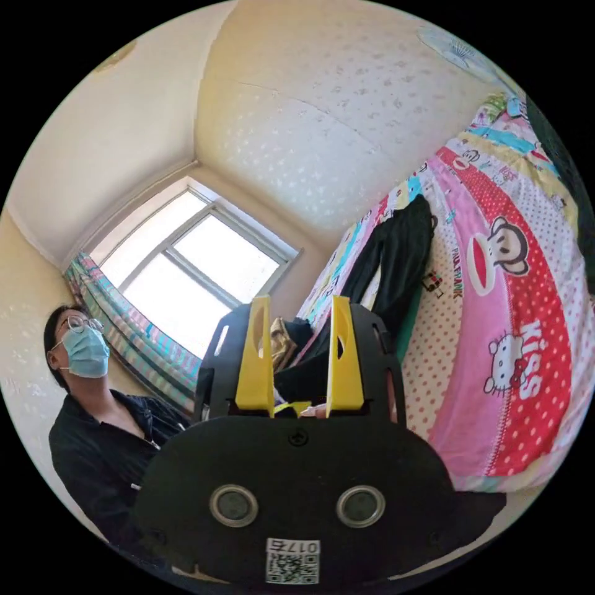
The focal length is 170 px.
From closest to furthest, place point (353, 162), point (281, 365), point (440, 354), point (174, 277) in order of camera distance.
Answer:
point (440, 354) < point (281, 365) < point (353, 162) < point (174, 277)

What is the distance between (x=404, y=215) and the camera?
70.4 centimetres

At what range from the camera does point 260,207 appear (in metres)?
2.069

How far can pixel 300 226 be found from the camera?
2.115 metres

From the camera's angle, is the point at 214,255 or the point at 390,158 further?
the point at 214,255

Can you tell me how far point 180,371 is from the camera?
4.039 ft

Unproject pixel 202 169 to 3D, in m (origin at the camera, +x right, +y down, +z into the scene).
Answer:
(-1.433, -1.998, 1.895)

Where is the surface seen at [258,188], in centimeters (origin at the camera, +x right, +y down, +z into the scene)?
(-51.7, -147.8, 192.4)

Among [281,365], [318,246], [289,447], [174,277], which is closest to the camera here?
[289,447]

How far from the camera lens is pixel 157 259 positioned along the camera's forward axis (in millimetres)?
1638

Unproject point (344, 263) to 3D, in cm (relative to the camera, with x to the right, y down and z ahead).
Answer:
(34.4, -29.5, 122.5)

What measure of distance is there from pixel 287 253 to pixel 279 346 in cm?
158.1

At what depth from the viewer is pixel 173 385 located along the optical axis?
1146 millimetres

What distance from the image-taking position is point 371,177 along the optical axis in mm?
1230

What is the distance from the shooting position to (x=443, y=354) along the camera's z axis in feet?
0.823

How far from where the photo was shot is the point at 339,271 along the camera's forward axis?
1.207m

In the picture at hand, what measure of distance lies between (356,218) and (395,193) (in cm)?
56.9

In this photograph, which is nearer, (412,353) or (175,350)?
(412,353)

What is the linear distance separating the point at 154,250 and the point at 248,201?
1.356m

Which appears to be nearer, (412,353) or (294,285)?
(412,353)

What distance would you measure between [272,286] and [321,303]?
0.896m

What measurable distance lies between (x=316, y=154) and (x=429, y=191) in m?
1.166

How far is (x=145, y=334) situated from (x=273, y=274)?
1553mm
